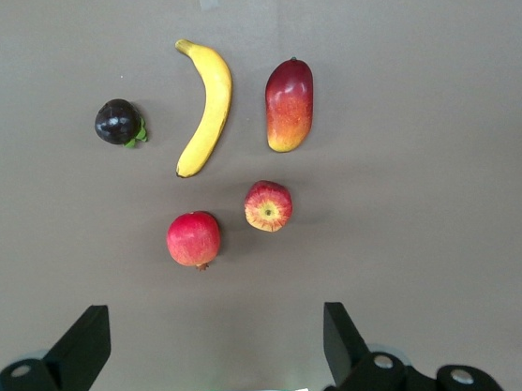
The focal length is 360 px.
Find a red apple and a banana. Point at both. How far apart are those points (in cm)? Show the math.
Red apple: at (269, 205), depth: about 49.2 cm
Banana: at (215, 72), depth: about 48.3 cm
Offset in the image plane: about 19.2 cm
Depth offset = 49.2 - 48.3 = 0.9 cm
Total distance = sqrt(offset in the image plane^2 + depth offset^2) = sqrt(19.2^2 + 0.9^2) = 19.2 cm
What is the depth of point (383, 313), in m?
0.58
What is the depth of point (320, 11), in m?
0.48
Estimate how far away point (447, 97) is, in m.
0.50
